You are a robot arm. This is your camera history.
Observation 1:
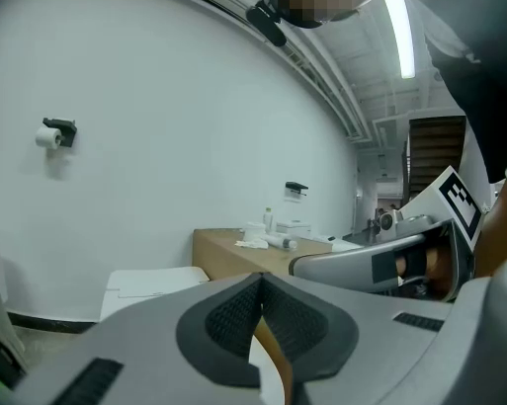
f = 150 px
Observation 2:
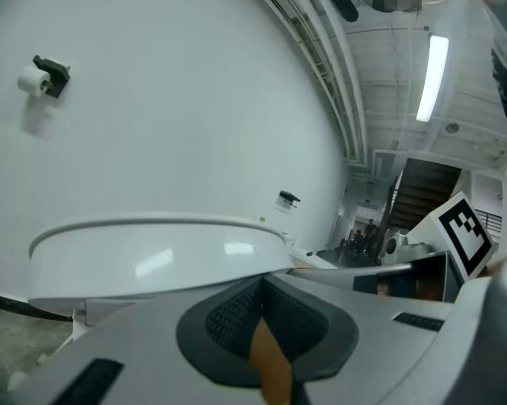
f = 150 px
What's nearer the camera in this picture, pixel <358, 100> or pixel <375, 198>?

Pixel <358, 100>.

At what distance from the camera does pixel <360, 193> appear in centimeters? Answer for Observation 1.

Roughly 336 cm.

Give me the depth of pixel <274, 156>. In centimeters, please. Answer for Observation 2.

Roughly 122 cm.

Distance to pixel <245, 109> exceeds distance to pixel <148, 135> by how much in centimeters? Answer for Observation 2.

Roughly 34 cm.

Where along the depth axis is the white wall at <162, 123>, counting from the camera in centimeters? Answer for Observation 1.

Roughly 72 cm.

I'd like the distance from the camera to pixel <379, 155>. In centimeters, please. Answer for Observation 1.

Roughly 323 cm.

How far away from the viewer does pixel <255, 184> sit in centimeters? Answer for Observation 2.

Roughly 112 cm.

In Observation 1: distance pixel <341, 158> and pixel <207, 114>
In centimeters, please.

Roughly 253 cm.

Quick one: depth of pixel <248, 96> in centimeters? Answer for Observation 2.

Roughly 88 cm.

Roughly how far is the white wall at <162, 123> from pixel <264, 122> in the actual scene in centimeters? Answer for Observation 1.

Roughly 83 cm.

